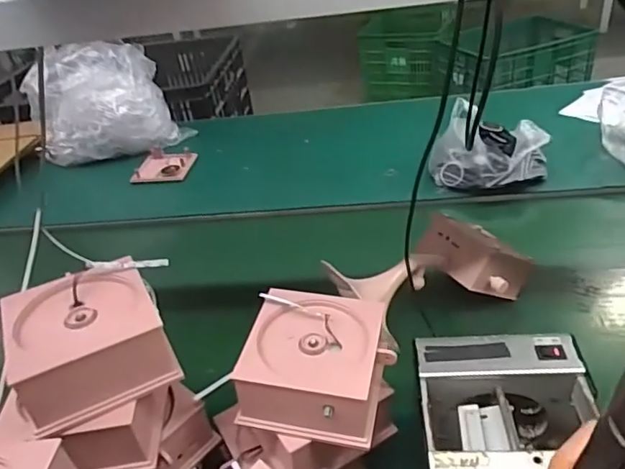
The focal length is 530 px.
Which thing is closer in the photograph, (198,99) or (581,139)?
(581,139)

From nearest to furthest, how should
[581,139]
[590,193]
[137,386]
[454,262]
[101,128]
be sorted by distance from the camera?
[137,386] < [454,262] < [590,193] < [581,139] < [101,128]

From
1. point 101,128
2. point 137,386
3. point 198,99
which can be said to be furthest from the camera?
point 198,99

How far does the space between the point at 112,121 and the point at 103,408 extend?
0.82 meters

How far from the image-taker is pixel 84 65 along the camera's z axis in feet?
3.52

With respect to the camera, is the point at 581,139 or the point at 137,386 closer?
the point at 137,386

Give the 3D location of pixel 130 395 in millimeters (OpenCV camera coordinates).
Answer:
(-132, 117, 385)

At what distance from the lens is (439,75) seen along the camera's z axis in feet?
8.13

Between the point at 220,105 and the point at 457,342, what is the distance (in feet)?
3.25

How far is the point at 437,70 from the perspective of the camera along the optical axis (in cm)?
243.9

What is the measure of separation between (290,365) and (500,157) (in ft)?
1.89

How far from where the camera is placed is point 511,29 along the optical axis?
244.7 centimetres

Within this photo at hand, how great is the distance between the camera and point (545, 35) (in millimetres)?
2432

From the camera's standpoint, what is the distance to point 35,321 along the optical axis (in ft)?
1.32

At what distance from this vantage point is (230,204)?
1073mm

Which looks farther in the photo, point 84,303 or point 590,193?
point 590,193

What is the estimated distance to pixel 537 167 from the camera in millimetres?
848

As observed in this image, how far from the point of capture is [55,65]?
1017mm

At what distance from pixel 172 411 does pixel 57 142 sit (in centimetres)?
80.1

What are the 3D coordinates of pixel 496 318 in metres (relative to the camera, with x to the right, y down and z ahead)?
(0.226, 0.103, 0.653)

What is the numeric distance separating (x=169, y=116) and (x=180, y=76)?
20.14 inches

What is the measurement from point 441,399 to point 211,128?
0.84 m

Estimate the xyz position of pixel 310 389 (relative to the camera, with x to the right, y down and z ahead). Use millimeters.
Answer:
(-2, 115, 396)
